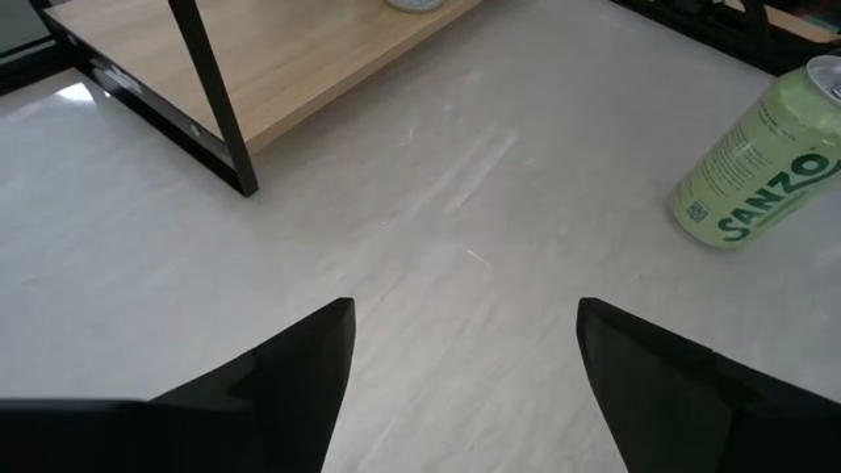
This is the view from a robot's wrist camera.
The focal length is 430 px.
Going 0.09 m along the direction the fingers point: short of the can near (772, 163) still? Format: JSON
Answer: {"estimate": true}
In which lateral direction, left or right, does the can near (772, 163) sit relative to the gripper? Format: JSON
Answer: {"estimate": "right"}
